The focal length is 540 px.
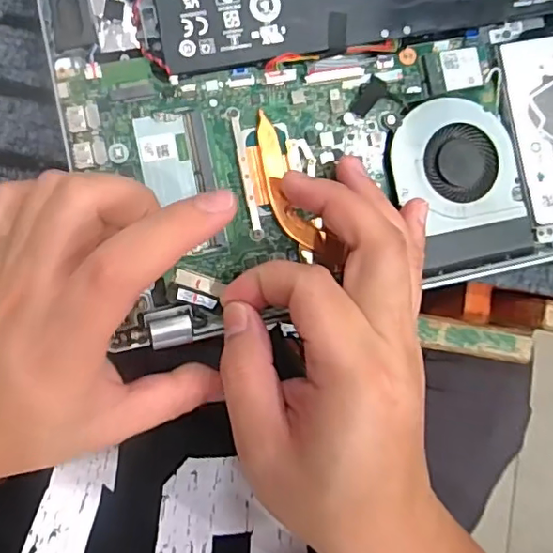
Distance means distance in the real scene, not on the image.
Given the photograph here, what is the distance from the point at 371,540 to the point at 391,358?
3.01 inches

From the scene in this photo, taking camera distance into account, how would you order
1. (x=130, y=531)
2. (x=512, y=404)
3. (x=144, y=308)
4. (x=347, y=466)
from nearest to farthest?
(x=347, y=466), (x=144, y=308), (x=130, y=531), (x=512, y=404)

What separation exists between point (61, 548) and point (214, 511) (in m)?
0.09

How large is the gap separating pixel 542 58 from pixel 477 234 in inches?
4.08

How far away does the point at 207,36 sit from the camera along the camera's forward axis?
258mm

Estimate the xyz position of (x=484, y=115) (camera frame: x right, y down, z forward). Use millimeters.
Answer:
(106, -87, 309)

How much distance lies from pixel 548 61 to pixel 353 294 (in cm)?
18.1

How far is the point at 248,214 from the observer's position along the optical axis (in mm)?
273

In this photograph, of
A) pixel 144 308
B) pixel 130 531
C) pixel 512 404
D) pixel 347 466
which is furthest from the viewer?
pixel 512 404

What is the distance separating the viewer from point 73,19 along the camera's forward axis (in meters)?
0.24

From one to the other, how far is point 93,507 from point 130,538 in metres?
0.03

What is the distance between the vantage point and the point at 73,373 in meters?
0.20

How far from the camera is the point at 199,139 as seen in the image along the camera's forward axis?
26.4cm

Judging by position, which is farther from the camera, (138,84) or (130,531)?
(130,531)

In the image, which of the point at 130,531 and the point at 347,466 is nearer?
the point at 347,466

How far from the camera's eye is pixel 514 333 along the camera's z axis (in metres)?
0.34

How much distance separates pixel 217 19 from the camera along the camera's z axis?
25.9 centimetres

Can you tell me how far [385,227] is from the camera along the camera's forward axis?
0.24m

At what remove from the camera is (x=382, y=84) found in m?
0.29

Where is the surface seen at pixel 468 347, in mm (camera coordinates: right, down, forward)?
(101, 37, 337)

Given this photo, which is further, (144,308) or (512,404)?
(512,404)

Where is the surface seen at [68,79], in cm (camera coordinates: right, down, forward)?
(-10.1, -9.6, 24.1)
